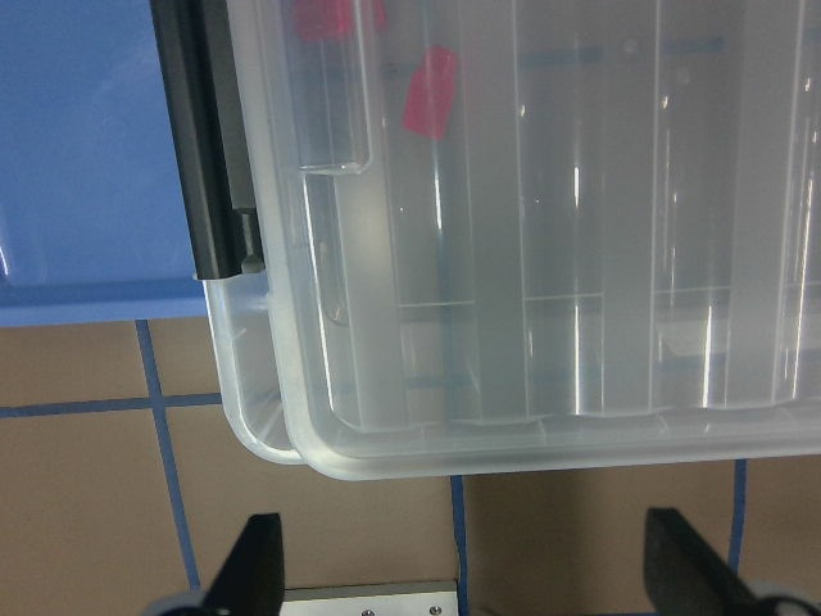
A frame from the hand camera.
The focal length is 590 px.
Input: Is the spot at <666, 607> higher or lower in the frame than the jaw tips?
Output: In the frame, the spot at <666, 607> appears lower than the jaw tips.
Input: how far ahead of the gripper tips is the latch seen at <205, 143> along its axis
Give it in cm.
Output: Roughly 11.4 cm ahead of the tips.
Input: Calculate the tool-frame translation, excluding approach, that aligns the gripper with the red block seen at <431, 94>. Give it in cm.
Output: The alignment correction needed for the red block seen at <431, 94> in the tool frame is 0.5 cm to the left and 14.3 cm up.
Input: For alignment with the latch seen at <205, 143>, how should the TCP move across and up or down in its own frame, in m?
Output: The alignment correction needed for the latch seen at <205, 143> in gripper coordinates is 0.104 m to the left and 0.119 m up.
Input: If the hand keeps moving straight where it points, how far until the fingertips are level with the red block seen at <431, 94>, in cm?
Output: The red block seen at <431, 94> is 12.9 cm ahead.
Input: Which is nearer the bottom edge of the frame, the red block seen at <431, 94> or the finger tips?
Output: The finger tips are closer to the bottom edge than the red block seen at <431, 94>.
